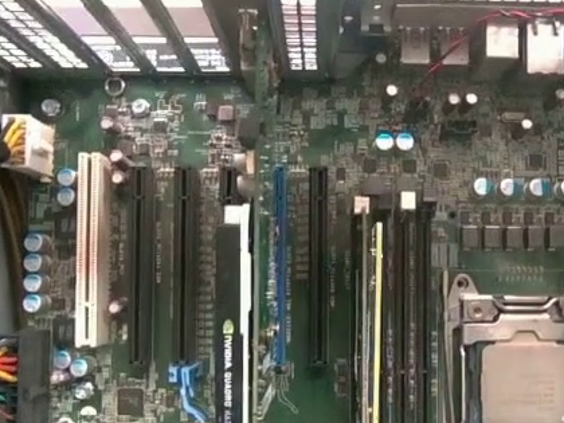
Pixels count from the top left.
direct distance the CPU socket at pixel (x=525, y=380)–point (x=496, y=157)	10.5cm
point (x=144, y=47) observed depth	23.3cm
depth reading for the CPU socket at pixel (x=525, y=380)	22.6cm
point (x=179, y=245) depth (from camera)	24.6cm
point (x=11, y=206) depth from viewpoint	25.0cm
point (x=98, y=187) depth (from camera)	24.5cm
